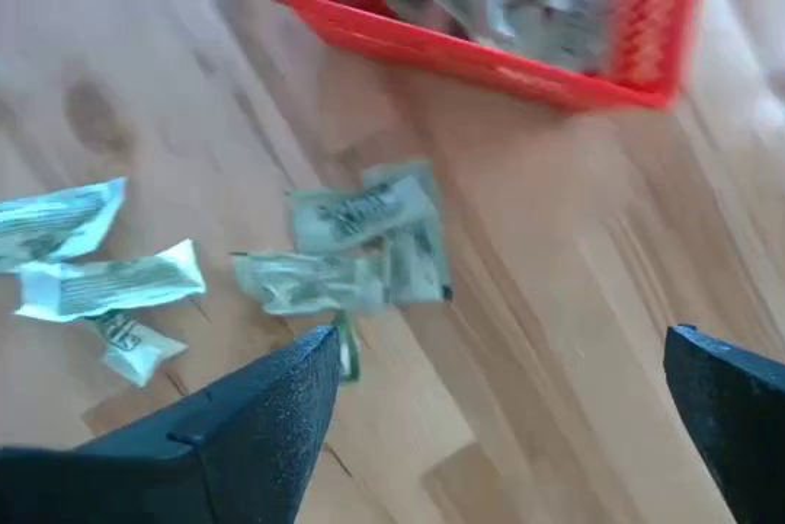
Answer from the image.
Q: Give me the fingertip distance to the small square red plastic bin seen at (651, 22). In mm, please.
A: About 157mm.
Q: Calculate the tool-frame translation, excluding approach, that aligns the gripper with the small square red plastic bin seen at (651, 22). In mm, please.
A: Right: 65mm, then up: 80mm.
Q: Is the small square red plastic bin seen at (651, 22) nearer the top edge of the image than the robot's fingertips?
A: Yes.
